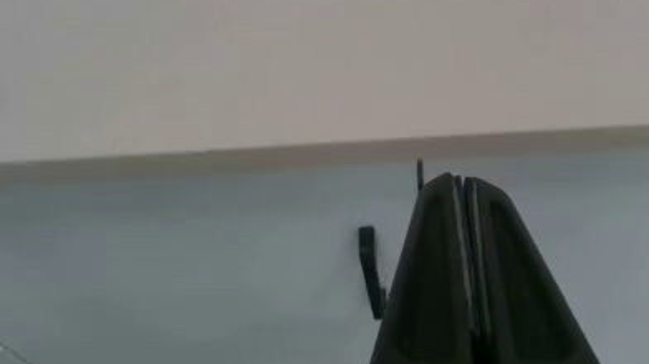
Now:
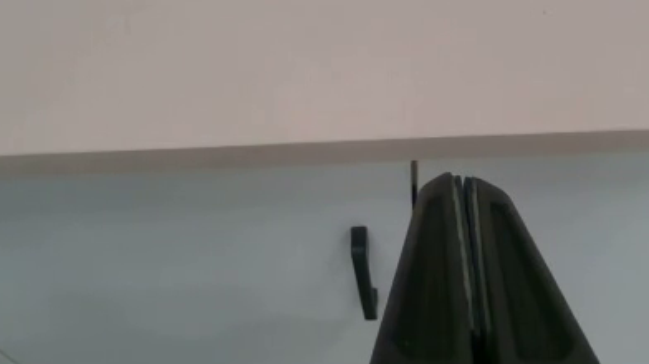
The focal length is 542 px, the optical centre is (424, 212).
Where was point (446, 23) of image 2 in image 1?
[450, 26]
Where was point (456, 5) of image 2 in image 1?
[459, 8]
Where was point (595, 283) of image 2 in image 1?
[601, 281]
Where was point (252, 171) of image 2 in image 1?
[261, 175]
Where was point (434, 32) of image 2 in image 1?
[438, 35]
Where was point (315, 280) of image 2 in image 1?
[324, 281]
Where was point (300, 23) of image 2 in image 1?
[306, 29]
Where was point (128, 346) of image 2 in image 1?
[141, 349]
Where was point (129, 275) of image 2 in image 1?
[142, 279]
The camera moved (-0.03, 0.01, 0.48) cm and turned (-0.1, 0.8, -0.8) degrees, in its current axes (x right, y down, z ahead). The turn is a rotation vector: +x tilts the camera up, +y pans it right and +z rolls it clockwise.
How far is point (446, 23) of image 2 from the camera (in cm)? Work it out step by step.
In image 1: (450, 26)
Lens distortion: small
Corrected for the turn = (450, 26) rotated by (0.1, -0.8, 0.8) degrees = (445, 25)
Disparity in y = 25 - 23 = 2 px, too small to triangulate
Estimated depth ≈ 36.9 cm
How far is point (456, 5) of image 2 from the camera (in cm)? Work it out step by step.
In image 1: (459, 8)
Lens distortion: small
Corrected for the turn = (459, 8) rotated by (0.1, -0.8, 0.8) degrees = (454, 8)
Disparity in y = 8 - 5 = 3 px, too small to triangulate
Estimated depth ≈ 38.5 cm
